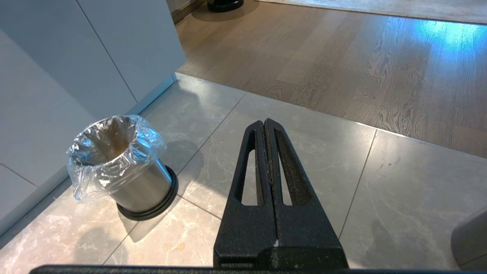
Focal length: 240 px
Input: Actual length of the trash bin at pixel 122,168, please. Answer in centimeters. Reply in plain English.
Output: The estimate for the length of the trash bin at pixel 122,168 is 34.6 cm.
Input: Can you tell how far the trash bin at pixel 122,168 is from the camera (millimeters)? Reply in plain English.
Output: The depth of the trash bin at pixel 122,168 is 623 mm.
